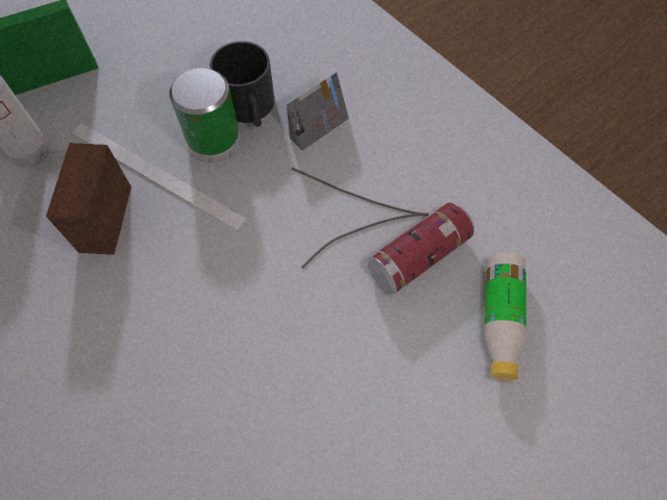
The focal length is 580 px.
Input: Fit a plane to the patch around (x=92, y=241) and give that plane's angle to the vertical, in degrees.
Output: 0
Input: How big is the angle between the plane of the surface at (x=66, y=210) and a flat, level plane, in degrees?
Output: 0
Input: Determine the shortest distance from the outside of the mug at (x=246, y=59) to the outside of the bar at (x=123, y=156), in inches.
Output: 4.6
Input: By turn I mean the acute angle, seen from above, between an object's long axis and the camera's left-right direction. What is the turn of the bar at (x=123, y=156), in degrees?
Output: 32
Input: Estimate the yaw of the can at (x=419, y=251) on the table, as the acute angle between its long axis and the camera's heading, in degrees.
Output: 52
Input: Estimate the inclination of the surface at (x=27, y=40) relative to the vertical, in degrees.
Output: 0
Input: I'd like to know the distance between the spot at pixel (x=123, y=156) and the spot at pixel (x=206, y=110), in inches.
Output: 6.7
